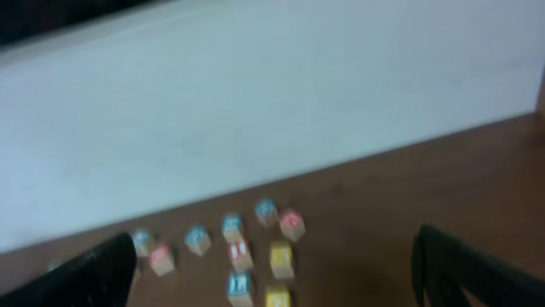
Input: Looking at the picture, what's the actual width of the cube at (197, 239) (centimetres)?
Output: 4.7
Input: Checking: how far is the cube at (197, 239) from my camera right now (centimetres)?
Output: 47.9
